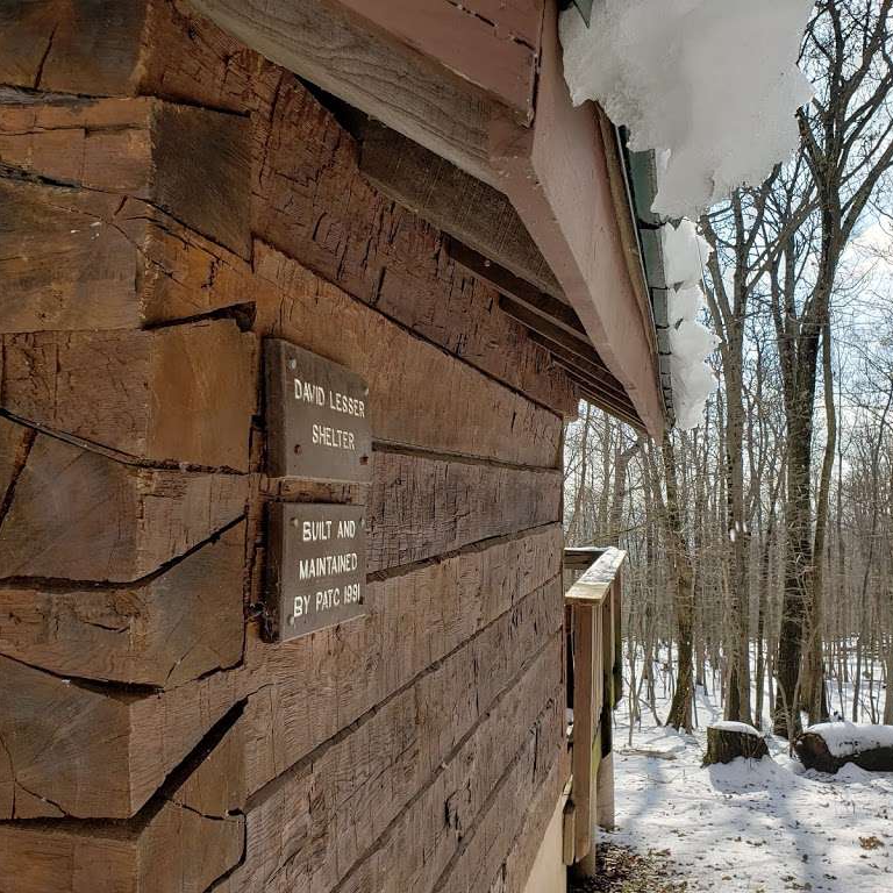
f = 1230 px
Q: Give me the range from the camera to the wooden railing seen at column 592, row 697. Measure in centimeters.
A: 484.2
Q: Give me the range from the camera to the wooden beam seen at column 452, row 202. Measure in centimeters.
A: 224.7
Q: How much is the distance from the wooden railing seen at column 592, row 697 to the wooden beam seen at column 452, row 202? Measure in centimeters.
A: 301.9
